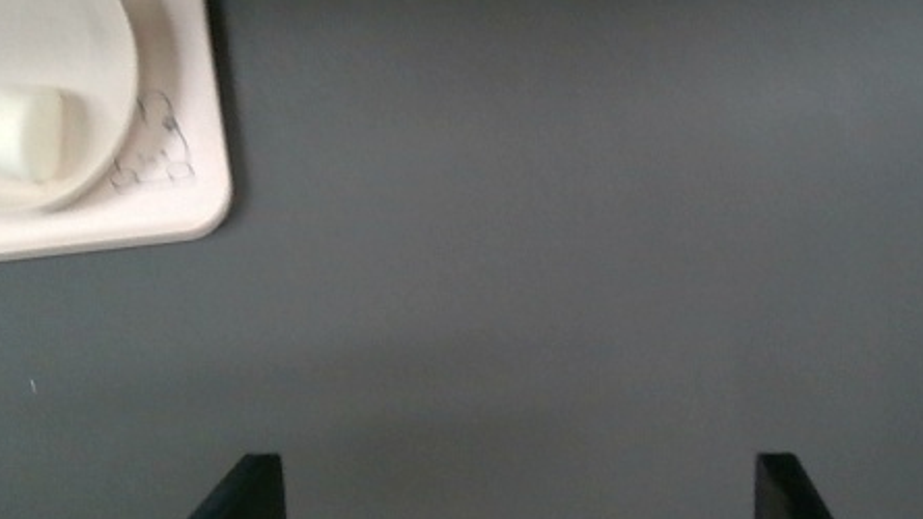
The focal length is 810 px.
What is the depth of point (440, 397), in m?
0.56
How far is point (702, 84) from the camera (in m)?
0.53
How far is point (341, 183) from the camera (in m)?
0.55
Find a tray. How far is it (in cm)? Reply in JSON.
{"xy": [169, 196], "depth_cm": 54.7}
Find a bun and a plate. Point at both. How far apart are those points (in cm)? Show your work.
Bun: pixel (25, 131), depth: about 54.8 cm
Plate: pixel (1, 28), depth: about 54.1 cm
Offset in the image plane: about 7.1 cm
Depth offset = 54.8 - 54.1 = 0.7 cm
Total distance = sqrt(offset in the image plane^2 + depth offset^2) = sqrt(7.1^2 + 0.7^2) = 7.1 cm
